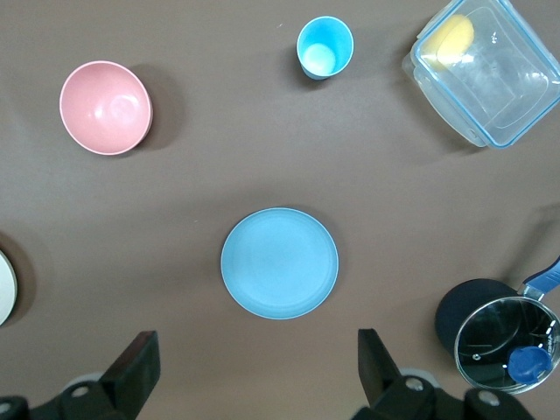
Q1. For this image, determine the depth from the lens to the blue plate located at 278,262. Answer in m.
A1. The blue plate located at 278,262 sits about 0.598 metres away.

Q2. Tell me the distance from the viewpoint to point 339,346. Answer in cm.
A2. The camera is 62.4 centimetres from point 339,346.

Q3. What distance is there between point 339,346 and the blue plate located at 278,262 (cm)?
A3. 19.7 centimetres

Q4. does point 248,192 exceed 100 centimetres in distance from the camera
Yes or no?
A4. No

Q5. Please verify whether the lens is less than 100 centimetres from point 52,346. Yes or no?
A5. Yes

